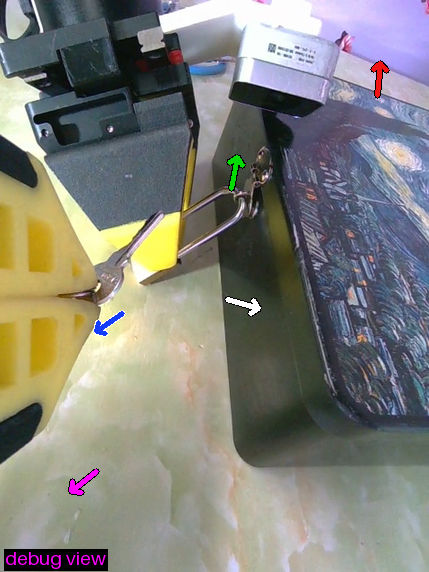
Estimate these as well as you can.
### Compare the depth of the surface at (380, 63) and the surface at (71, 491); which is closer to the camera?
The surface at (71, 491).

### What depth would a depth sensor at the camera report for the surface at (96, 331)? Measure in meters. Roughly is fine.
About 0.18 m.

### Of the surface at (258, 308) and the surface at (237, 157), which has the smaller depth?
The surface at (258, 308).

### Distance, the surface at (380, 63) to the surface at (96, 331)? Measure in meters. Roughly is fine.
About 0.80 m.

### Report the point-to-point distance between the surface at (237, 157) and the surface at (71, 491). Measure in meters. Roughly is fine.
About 0.19 m.

